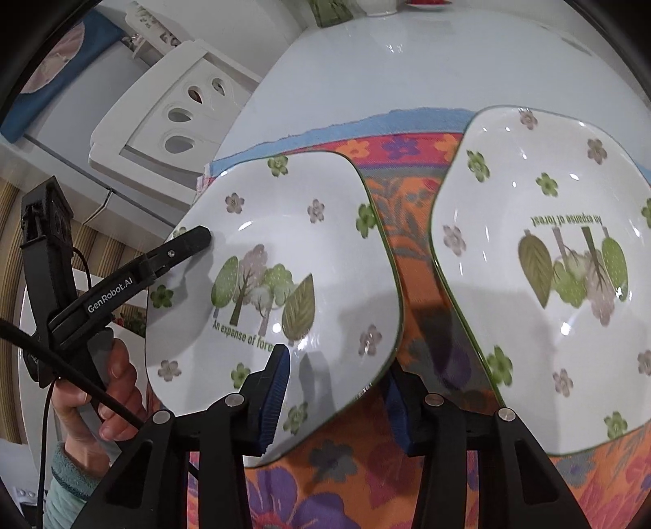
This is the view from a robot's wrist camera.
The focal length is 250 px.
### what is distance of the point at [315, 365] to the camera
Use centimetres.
12.4 centimetres

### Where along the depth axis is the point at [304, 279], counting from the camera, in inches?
5.7 inches

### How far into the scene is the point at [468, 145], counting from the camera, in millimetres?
99 millimetres

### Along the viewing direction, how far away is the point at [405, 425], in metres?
0.067 metres

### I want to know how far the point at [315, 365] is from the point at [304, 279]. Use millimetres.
50 millimetres

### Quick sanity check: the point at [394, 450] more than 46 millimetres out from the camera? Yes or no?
Yes

